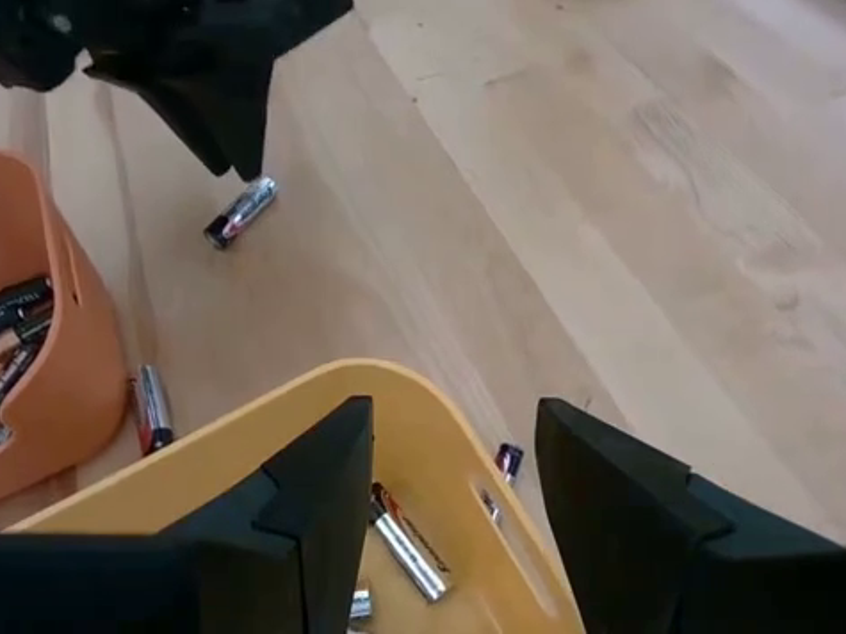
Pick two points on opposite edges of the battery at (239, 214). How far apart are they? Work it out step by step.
Actual size ~ 5.2 cm
Edges: (212, 242), (274, 180)
Apparent size = sqrt((274 - 212)**2 + (242 - 180)**2) = 88 px
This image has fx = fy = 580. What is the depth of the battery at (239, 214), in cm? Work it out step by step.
Depth = focal length * actual size / apparent size = 580 * 5.2 / 88 = 34.3 cm
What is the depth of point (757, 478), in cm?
23.0
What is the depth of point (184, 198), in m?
0.347
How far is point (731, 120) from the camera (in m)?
0.337
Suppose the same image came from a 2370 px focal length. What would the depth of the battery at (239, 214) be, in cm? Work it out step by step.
Depth = focal length * actual size / apparent size = 2370 * 5.2 / 88 = 140.0 cm
